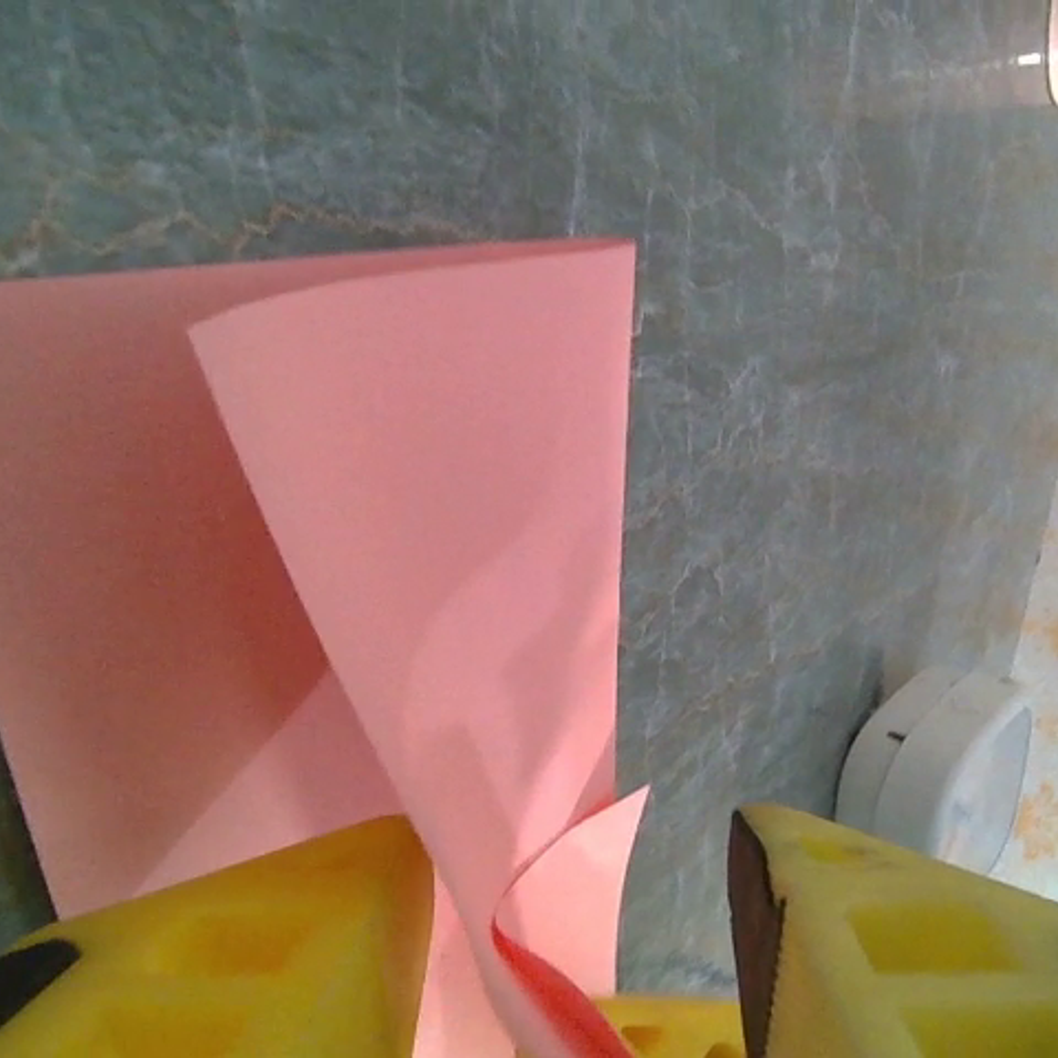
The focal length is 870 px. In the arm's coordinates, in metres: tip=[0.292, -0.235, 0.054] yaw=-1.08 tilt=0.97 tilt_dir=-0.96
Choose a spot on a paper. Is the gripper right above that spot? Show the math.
Paper: pixel (422, 402)
Spot straight below the gripper: (336, 735)
Offset right in the image ≈ 0.021 m
Offset up in the image ≈ 0.041 m
Image right, in the arm's axes = (cos(yaw), sin(yaw)) = (cos(-1.08), sin(-1.08)) = (0.471, -0.882)
Image up, in the arm's axes = (-sin(yaw), cos(yaw)) = (0.882, 0.471)
Move = offset right × image right + offset up × image up = 0.021 × (0.471, -0.882) + 0.041 × (0.882, 0.471) = (0.046, 0.001) m
New position = tip + move = (0.292, -0.235) + (0.046, 0.001) = (0.338, -0.234) m
Distance to move = √(0.046² + 0.001²) = 0.046 m
Lined up (within 0.02 m)? 0.046 ≥ 0.02, so no
